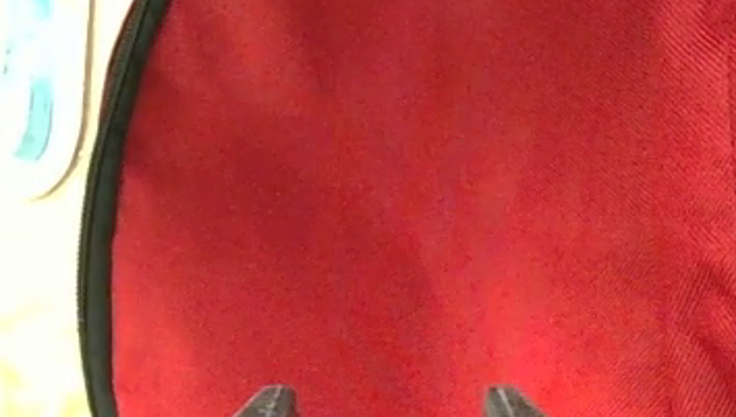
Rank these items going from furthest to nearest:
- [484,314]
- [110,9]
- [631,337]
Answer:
[110,9], [484,314], [631,337]

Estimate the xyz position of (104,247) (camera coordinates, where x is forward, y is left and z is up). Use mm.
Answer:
(259, 75, -12)

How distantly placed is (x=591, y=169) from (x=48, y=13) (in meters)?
0.31

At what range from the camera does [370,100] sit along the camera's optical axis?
29.0 cm

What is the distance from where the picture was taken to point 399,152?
286mm

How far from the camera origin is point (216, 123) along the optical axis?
10.95 inches

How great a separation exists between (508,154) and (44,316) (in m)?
0.26

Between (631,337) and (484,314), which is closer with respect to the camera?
(631,337)

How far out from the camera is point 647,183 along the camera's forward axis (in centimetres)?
24.7

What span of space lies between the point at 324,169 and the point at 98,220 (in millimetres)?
69

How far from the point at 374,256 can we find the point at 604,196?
7.1 cm

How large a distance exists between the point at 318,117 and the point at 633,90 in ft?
0.31

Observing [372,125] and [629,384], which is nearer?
[629,384]

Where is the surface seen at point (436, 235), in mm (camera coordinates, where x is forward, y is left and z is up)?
(279, -21, -9)

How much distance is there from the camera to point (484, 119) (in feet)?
0.93

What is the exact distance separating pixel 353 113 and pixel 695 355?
131mm

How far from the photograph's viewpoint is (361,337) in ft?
0.88

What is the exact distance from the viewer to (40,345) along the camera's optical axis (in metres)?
0.43

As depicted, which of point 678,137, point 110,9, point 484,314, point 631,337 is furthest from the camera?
point 110,9

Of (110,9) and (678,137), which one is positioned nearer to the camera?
(678,137)

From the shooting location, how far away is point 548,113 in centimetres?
27.2

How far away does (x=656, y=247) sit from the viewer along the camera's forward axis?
0.24m

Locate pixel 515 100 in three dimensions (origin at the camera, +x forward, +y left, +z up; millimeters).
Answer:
(279, -45, 32)
